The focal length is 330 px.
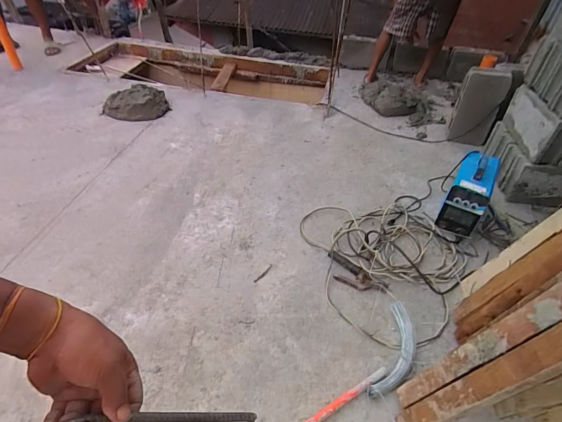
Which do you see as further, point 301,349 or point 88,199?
point 88,199

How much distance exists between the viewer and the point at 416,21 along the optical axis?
2432 mm

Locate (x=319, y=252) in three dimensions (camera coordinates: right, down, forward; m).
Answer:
(0.151, 0.162, 1.295)

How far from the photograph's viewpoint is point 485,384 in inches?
26.67

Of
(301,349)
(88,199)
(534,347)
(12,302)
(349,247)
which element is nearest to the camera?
(12,302)

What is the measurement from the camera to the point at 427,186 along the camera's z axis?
166.6 centimetres

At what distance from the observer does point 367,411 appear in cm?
89.1

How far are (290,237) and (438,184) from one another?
2.767ft

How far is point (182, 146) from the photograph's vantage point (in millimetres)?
1876

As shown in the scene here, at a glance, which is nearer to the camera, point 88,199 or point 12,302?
point 12,302

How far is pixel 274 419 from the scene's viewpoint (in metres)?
0.872

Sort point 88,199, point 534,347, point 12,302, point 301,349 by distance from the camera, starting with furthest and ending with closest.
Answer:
1. point 88,199
2. point 301,349
3. point 534,347
4. point 12,302

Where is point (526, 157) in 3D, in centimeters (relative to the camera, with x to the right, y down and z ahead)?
(112.2, -24.5, 151.6)

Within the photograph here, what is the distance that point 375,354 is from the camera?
1.016 m

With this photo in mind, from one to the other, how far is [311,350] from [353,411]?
0.629 ft

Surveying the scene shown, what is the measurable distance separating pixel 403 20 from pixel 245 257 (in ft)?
6.772

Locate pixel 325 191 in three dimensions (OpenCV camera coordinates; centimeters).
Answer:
(21.2, -9.4, 158.5)

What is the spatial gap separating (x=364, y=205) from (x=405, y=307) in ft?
1.746

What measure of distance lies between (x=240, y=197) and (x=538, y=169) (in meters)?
1.376

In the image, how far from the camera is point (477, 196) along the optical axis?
1285 mm

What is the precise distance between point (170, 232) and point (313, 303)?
2.123 feet

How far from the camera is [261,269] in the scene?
123.0cm

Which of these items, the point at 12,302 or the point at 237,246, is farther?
the point at 237,246
